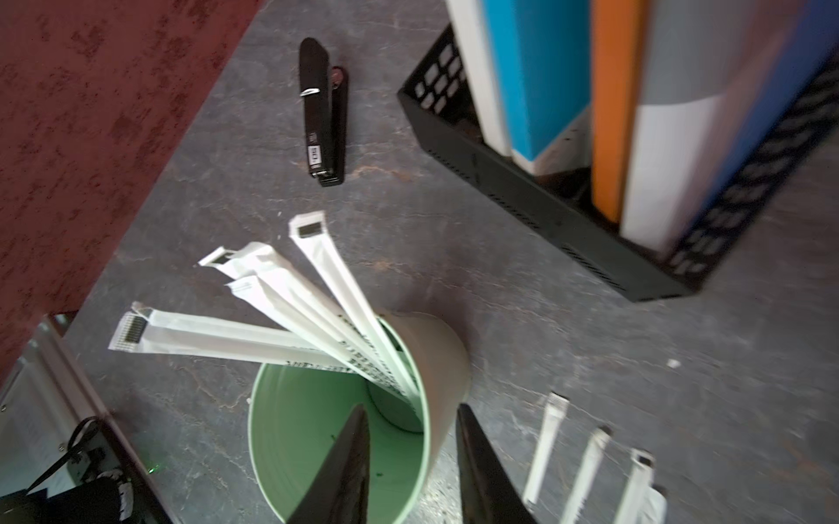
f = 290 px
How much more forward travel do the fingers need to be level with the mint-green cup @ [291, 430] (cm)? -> 5.7 cm.
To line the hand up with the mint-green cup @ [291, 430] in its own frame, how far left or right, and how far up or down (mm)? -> 78 mm left, 86 mm down.
